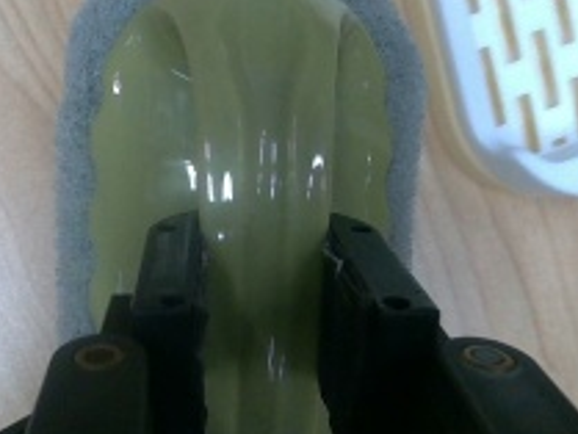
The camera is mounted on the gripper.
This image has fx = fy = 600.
Distance of the white slotted holder at x=565, y=37 from the lens?
7.3 inches

distance from camera to the scrubber at x=241, y=183?
3.8 inches

Distance to the spot at pixel x=485, y=189 exceeds distance to the spot at pixel x=106, y=366 by how much?
5.0 inches

